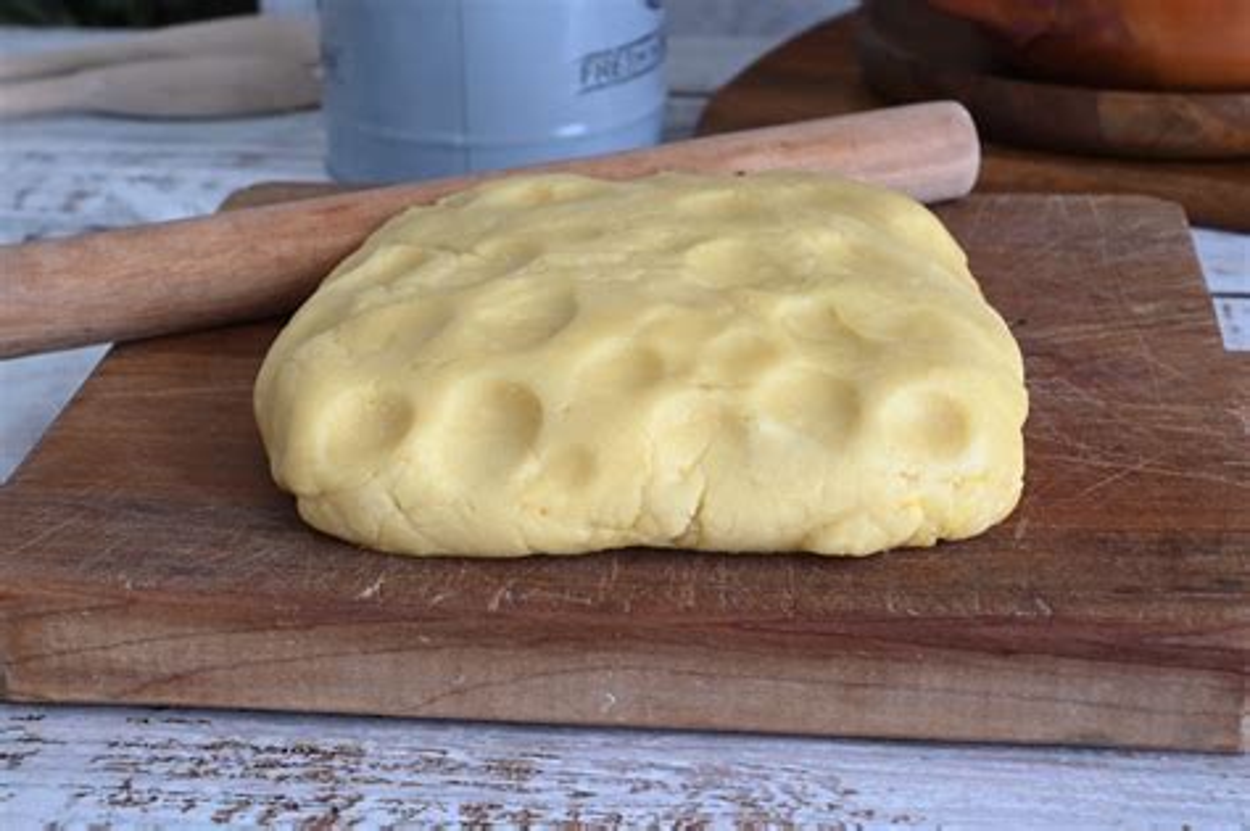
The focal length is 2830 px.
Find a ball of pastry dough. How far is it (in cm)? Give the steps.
Pixel: (647, 375)
Opposite edges: (257, 386), (1021, 370)
Size in the image = √((1021 - 257)² + (386 - 370)²) = 764 px
Physical size ≈ 17.0 cm
Distance = focal length × physical size / size in the image = 2830 × 17.0 / 764 = 63.0 cm
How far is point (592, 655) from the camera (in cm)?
59.8
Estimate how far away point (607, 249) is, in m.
0.679
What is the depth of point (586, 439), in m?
0.612
